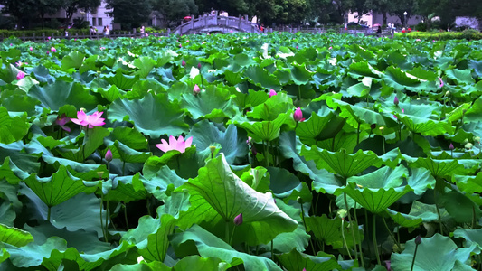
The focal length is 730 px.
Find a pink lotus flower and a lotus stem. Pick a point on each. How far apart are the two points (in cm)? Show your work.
Pink lotus flower: pixel (174, 144), depth ~ 425.2 cm
Lotus stem: pixel (351, 223), depth ~ 398.6 cm
Gap across the image ~ 107.6 cm
Depth gap = 425.2 - 398.6 = 26.6 cm
Total distance = sqrt(gap across the image**2 + depth gap**2) = sqrt(107.6**2 + 26.6**2) = 110.8 cm
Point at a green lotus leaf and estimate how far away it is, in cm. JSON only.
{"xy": [239, 202], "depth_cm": 335.2}
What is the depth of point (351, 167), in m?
4.25
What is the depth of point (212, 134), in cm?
495.3
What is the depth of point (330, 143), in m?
5.29
